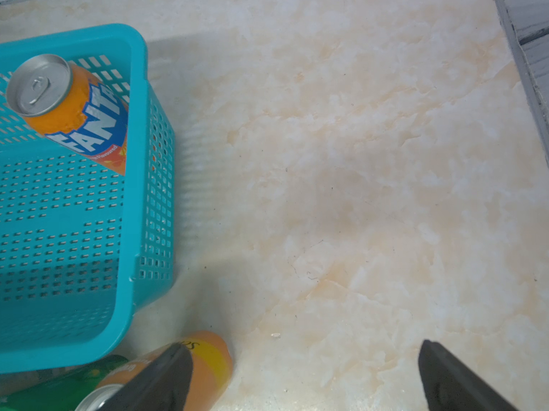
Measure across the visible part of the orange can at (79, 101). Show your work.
Real size ~ 6.2 cm
Edge pixels: (58, 143), (93, 75)
Apparent size = sqrt((93 - 58)**2 + (143 - 75)**2) = 76 px
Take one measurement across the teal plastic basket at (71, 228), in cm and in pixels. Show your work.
Real size ~ 26.3 cm
Edge pixels: (70, 31), (70, 365)
Apparent size = 365 - 31 = 334 px
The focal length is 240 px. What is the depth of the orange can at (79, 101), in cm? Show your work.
Distance from the camera = focal length * real size / apparent size = 240 * 6.2 / 76 = 19.6 cm
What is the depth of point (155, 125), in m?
0.23
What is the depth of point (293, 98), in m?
0.30
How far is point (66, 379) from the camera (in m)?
0.20
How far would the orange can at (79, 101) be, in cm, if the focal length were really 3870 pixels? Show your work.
Distance from the camera = focal length * real size / apparent size = 3870 * 6.2 / 76 = 315.7 cm
